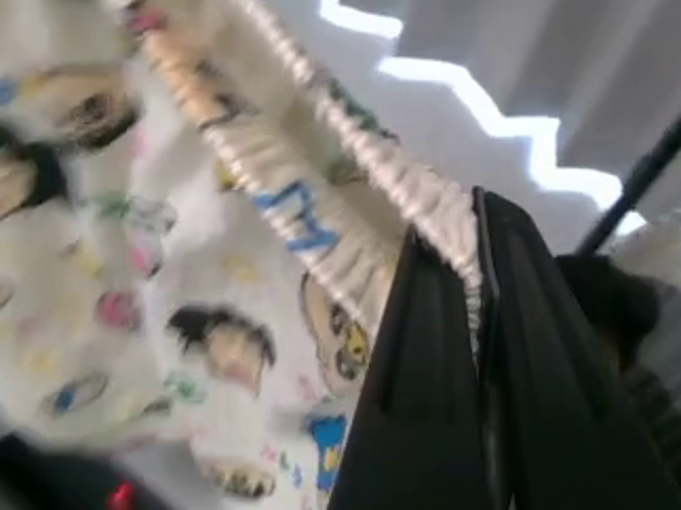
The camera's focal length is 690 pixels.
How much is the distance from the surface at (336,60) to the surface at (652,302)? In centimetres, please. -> ~95.0 cm
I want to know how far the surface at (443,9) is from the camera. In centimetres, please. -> ~124.6 cm
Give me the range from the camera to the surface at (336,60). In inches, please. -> ~55.9 in
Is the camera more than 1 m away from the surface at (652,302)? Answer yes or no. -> No
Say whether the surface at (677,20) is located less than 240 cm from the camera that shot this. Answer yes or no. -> Yes
